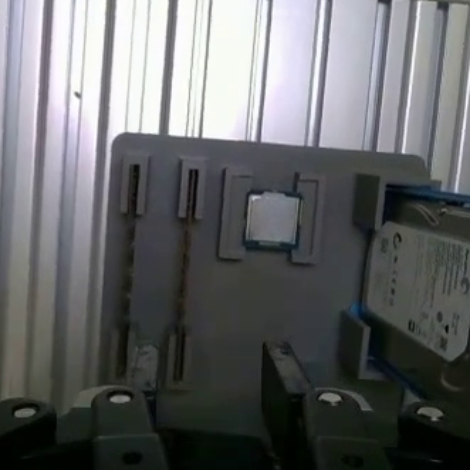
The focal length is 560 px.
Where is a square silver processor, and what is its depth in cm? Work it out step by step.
Pixel: (273, 210)
Opposite edges: (271, 247), (275, 192)
Span in pixels = sqrt((275 - 271)**2 + (247 - 192)**2) = 55 px
Actual span ~ 3.5 cm
Distance from the camera = focal length * actual span / span in pixels = 560 * 3.5 / 55 = 35.6 cm
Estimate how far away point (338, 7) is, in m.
0.362
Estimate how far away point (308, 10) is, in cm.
36.2
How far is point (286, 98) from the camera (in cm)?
36.7
